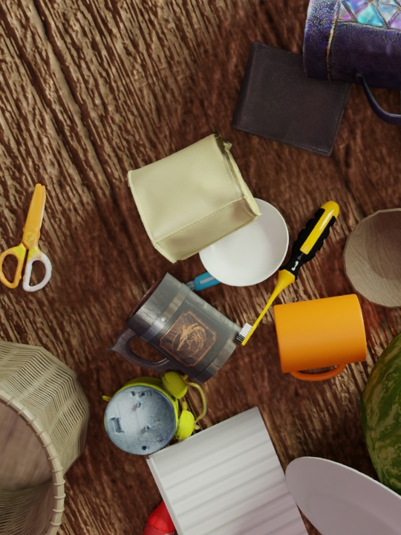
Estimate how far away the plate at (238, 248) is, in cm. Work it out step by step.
Edge pixels: (215, 278), (281, 213)
Real size ≈ 10.5 cm
Size in pixels = √((281 − 215)² + (278 − 213)²) = 93 px
Focal length ≈ 680 px
Depth = focal length × real size / size in pixels = 680 × 10.5 / 93 = 76.8 cm
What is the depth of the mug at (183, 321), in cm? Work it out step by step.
Edge pixels: (135, 308), (219, 370)
Real size ≈ 11.7 cm
Size in pixels = √((219 − 135)² + (370 − 308)²) = 104 px
Depth = focal length × real size / size in pixels = 680 × 11.7 / 104 = 76.5 cm
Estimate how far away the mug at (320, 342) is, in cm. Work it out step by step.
Edge pixels: (277, 345), (365, 332)
Real size ≈ 10.3 cm
Size in pixels = √((365 − 277)² + (345 − 332)²) = 89 px
Depth = focal length × real size / size in pixels = 680 × 10.3 / 89 = 78.7 cm
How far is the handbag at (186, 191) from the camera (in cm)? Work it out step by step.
Edge pixels: (142, 222), (242, 177)
Real size ≈ 12.0 cm
Size in pixels = √((242 − 142)² + (222 − 177)²) = 110 px
Depth = focal length × real size / size in pixels = 680 × 12.0 / 110 = 74.2 cm
